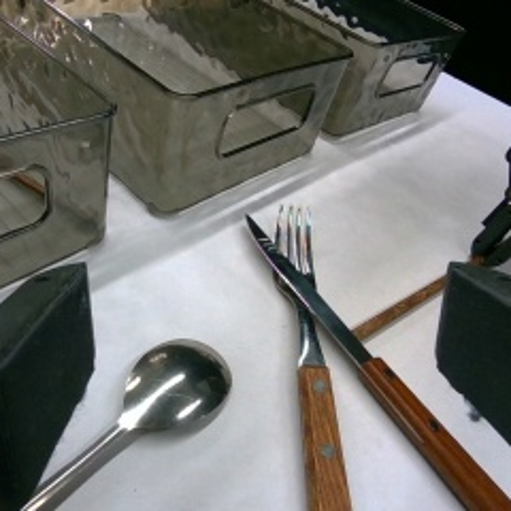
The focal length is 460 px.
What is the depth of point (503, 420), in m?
0.080
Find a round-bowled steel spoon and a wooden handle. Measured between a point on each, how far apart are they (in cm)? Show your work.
Round-bowled steel spoon: pixel (177, 380), depth: about 19.3 cm
Wooden handle: pixel (322, 448), depth: about 17.7 cm
Difference across the image: about 6.2 cm
Depth difference = 19.3 - 17.7 = 1.6 cm
Total distance = sqrt(difference across the image^2 + depth difference^2) = sqrt(6.2^2 + 1.6^2) = 6.4 cm
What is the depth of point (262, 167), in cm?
30.6
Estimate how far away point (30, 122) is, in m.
0.250
